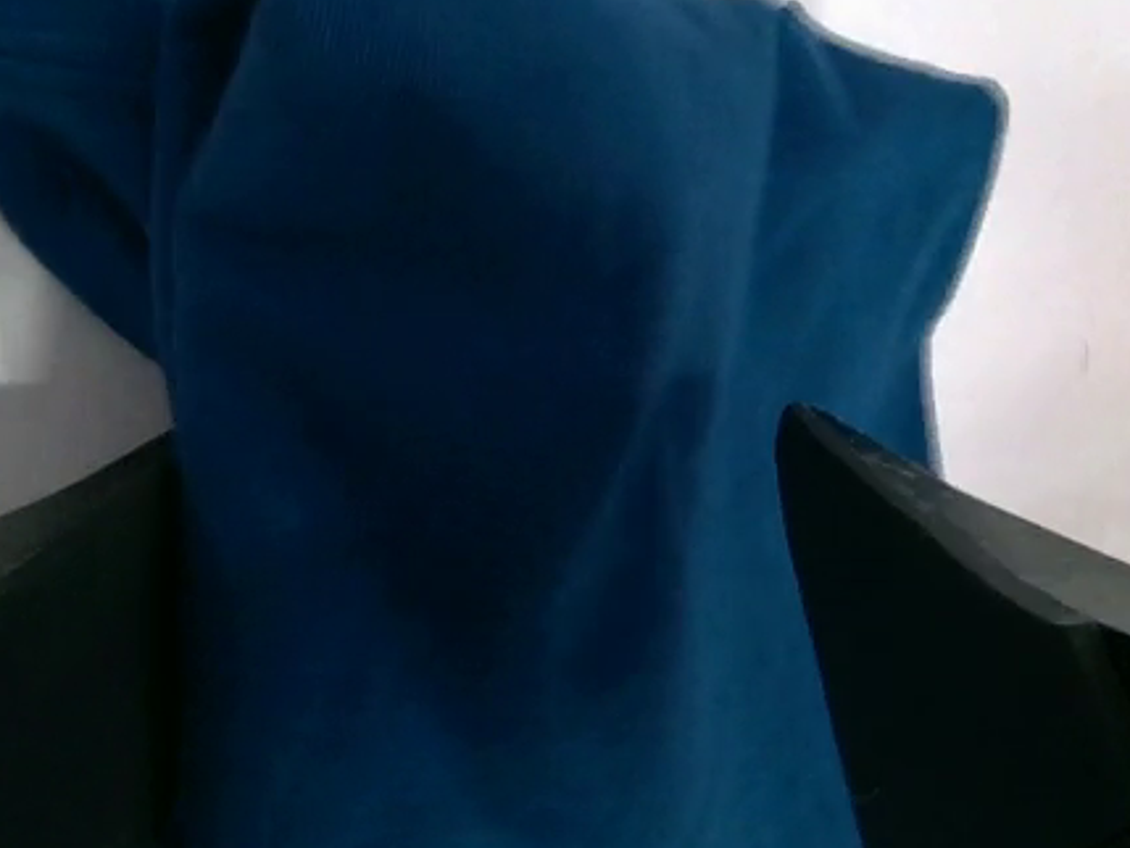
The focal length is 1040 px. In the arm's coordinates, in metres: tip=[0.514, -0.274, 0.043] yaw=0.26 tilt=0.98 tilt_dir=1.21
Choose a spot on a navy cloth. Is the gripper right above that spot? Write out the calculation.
Navy cloth: at (480, 222)
Going straight down, the gripper lands at: (507, 430)
Error right in the picture ≈ -0.026 m
Error up in the picture ≈ 0.032 m
Picture right, in the arm's axes = (cos(yaw), sin(yaw)) = (cos(0.26), sin(0.26)) = (0.966, 0.257)
Picture up, in the arm's axes = (-sin(yaw), cos(yaw)) = (-0.257, 0.966)
Move = error right · picture right + error up · picture up = -0.026 · (0.966, 0.257) + 0.032 · (-0.257, 0.966) = (-0.033, 0.024) m
Target = tip + move = (0.514, -0.274) + (-0.033, 0.024) = (0.481, -0.250) m
Distance to move = √((-0.033)² + 0.024²) = 0.041 m
Lined up (within 0.02 m)? 0.041 ≥ 0.02, so no
